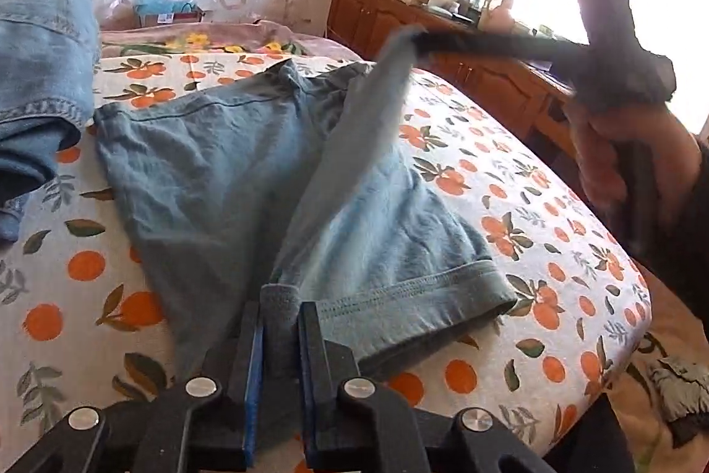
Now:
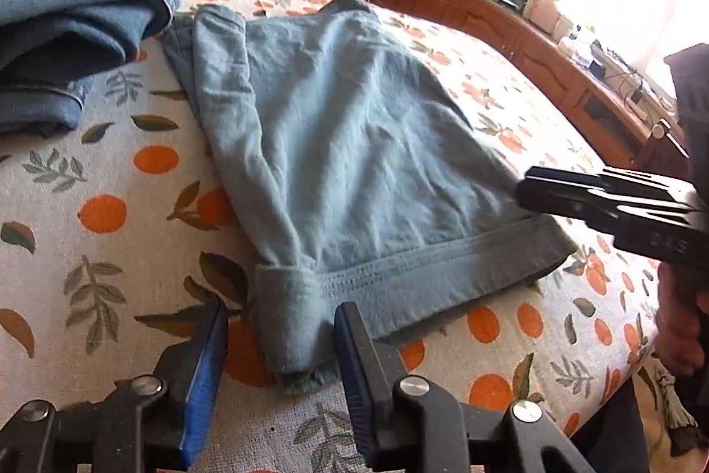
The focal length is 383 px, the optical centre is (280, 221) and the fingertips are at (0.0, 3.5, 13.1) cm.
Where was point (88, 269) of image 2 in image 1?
[35, 373]
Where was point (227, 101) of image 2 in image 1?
[146, 200]
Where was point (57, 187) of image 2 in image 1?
[5, 299]
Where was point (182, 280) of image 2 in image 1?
[111, 380]
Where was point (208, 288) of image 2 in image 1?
[132, 385]
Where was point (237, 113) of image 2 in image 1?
[154, 213]
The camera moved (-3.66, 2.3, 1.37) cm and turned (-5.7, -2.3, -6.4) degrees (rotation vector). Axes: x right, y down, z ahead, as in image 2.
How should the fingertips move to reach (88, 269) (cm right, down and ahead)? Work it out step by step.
Same point in image 1: (35, 373)
Lens distortion: too large to triangulate
Depth by eye ≈ 12.8 cm
Right of the camera ≈ -7.1 cm
Down from the camera ≈ 1.7 cm
Offset = (right, down, depth) − fingertips = (-7.1, 1.7, 12.8) − (0.0, 3.5, 13.1) = (-7.1, -1.8, -0.3) cm
Is that point where the fingertips would close? no
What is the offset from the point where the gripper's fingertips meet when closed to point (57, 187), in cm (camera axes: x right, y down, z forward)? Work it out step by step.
Same point in image 1: (5, 299)
Lens distortion: too large to triangulate
Depth by eye ≈ 14.6 cm
Right of the camera ≈ -9.7 cm
Down from the camera ≈ -1.5 cm
Offset = (right, down, depth) − fingertips = (-9.7, -1.5, 14.6) − (0.0, 3.5, 13.1) = (-9.7, -5.0, 1.5) cm
Is that point where the fingertips would close? no
